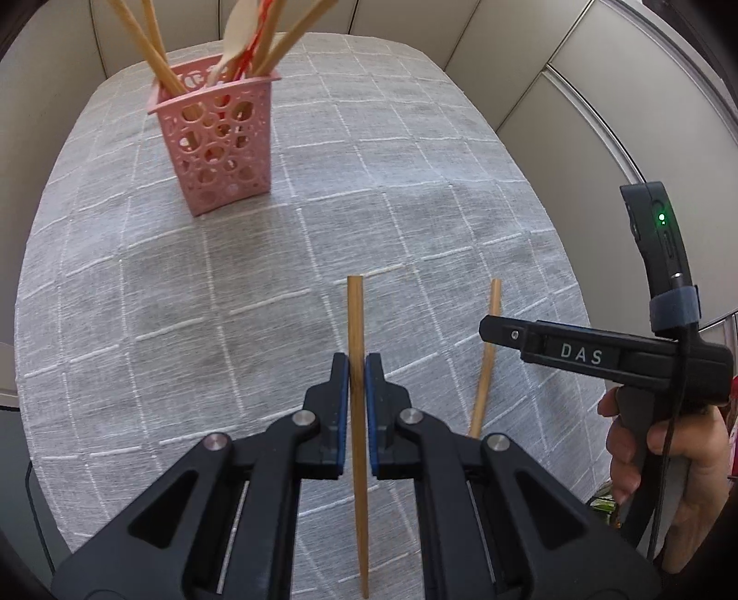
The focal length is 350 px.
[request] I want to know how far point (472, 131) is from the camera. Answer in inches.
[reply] about 12.0 inches
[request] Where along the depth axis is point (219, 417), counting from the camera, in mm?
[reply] about 147 millimetres
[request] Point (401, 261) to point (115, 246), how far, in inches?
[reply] about 8.9 inches
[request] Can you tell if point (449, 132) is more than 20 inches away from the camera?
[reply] no
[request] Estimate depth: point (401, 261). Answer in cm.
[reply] about 21.2 centimetres
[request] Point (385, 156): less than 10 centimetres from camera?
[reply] no
